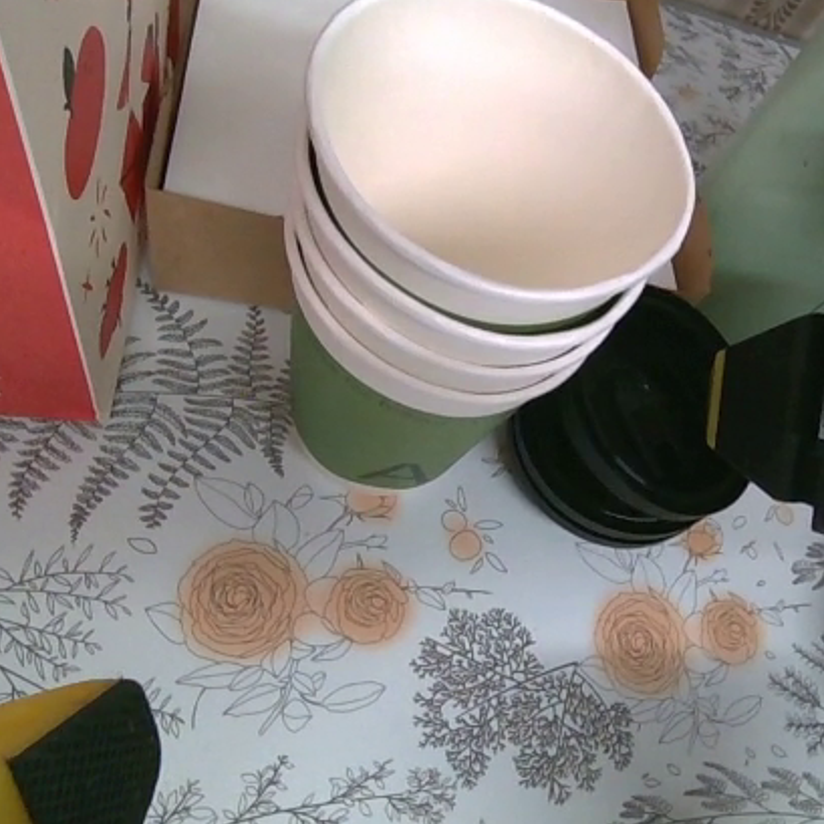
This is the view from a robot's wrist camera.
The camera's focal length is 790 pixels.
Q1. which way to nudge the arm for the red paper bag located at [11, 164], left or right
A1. left

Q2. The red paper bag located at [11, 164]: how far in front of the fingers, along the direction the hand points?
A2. approx. 96mm

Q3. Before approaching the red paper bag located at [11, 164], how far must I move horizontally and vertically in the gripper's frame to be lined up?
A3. left: 106mm, up: 51mm

